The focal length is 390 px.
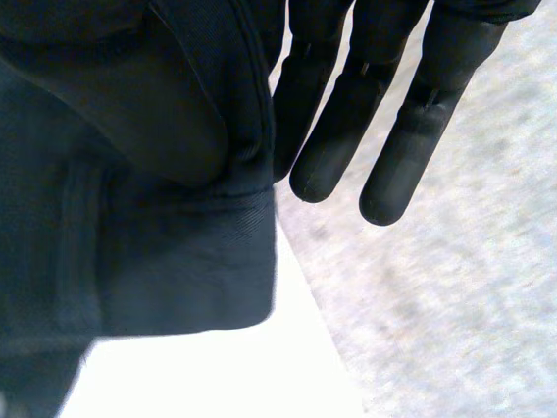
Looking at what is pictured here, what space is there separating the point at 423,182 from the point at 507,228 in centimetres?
14.4

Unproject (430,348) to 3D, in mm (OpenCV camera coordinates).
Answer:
(262, 241, 669)

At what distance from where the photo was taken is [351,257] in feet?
2.346

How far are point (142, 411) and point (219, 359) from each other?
0.406ft

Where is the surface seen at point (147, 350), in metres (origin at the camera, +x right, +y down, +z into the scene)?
(-0.127, 0.138, 0.368)

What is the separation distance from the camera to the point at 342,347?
2.404 feet

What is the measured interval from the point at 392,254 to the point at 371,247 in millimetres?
39

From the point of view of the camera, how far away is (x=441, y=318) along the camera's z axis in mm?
658

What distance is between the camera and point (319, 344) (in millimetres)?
693

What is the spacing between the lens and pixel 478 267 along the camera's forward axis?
63.2cm

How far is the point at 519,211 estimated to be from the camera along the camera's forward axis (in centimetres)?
60.4

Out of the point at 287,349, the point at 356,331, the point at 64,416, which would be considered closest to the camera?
the point at 64,416

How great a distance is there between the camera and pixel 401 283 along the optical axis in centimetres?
68.2

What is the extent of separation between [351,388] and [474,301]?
10.87 inches

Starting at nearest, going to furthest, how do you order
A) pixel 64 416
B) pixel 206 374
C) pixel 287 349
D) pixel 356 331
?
pixel 64 416 < pixel 206 374 < pixel 287 349 < pixel 356 331

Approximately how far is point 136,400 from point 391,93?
1.936ft

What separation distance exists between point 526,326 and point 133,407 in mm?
584

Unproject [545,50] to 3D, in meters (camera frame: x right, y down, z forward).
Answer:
(0.392, -0.232, 0.578)

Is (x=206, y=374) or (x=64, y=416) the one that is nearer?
(x=64, y=416)

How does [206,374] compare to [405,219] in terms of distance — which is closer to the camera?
[206,374]

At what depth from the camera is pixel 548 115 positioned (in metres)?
0.582

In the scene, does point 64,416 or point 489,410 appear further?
point 489,410

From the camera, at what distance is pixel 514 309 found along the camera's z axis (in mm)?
615
